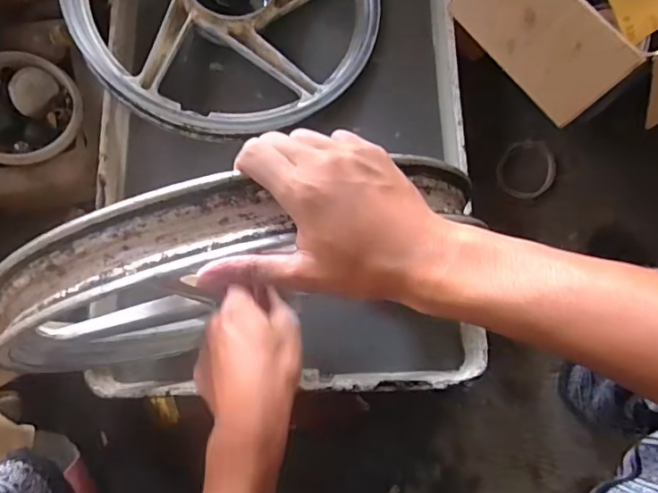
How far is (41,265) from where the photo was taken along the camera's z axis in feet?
1.078

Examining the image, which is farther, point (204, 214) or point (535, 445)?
point (535, 445)

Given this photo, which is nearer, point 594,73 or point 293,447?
point 594,73

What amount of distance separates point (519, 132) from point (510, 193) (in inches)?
3.60

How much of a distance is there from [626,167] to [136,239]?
2.084 ft

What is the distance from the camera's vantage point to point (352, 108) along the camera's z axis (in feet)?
2.390

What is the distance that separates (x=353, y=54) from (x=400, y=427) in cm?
53.2

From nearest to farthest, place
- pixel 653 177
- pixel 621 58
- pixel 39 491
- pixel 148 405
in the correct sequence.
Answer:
pixel 39 491, pixel 621 58, pixel 653 177, pixel 148 405

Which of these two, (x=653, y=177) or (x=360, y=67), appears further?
(x=360, y=67)

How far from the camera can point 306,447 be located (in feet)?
2.287

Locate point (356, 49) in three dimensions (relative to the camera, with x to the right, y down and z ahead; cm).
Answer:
(4.1, -29.6, 73.7)

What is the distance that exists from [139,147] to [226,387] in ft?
1.746

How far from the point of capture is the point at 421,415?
2.277ft

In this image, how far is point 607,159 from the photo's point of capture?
0.684 meters

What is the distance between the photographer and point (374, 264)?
0.903ft

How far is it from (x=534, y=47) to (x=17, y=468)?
0.696 metres

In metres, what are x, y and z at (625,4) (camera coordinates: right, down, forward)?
(0.381, -0.311, 0.627)

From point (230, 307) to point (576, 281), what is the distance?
246 mm

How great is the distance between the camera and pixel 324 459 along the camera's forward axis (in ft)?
2.287

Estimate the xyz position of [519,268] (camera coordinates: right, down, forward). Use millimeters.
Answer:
(95, 10, 253)

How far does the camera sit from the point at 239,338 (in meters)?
0.374

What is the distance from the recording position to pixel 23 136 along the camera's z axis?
26.27 inches

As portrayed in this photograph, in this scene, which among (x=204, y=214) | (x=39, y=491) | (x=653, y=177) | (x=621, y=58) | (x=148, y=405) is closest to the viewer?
(x=204, y=214)
